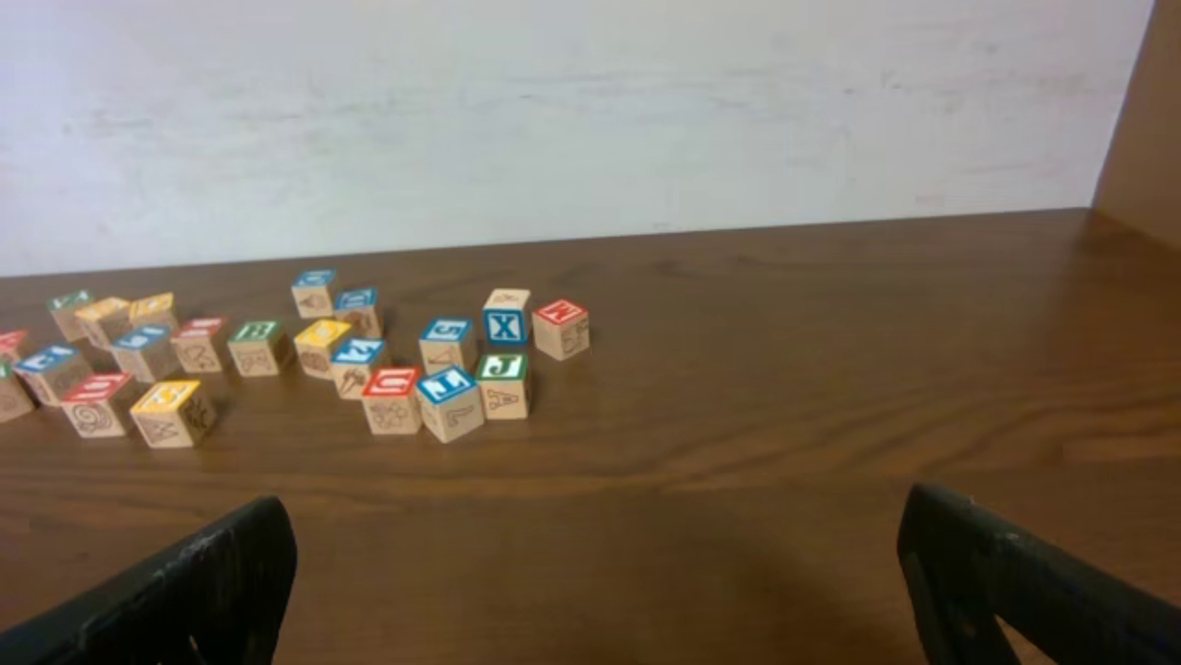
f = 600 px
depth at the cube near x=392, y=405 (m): 0.362
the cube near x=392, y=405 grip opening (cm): 3.4
